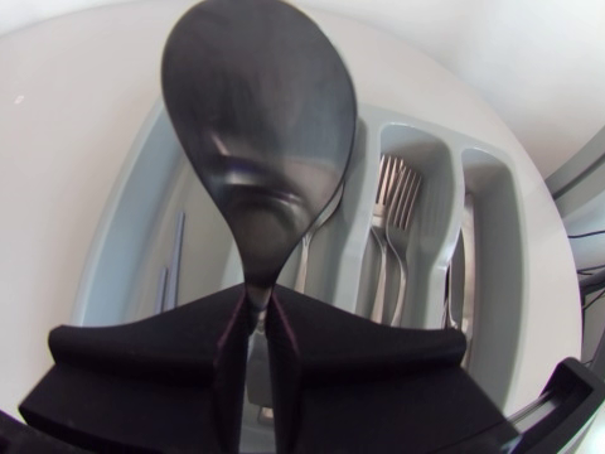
range to pixel <432, 47> (cm) = 37
which farther pixel <374, 191> or pixel <417, 33> = pixel <417, 33>
pixel <47, 189> camera distance (cm) = 19
pixel <77, 227> z-depth (cm) = 19
deeper of pixel <441, 291> and pixel <77, 68> = pixel <77, 68>
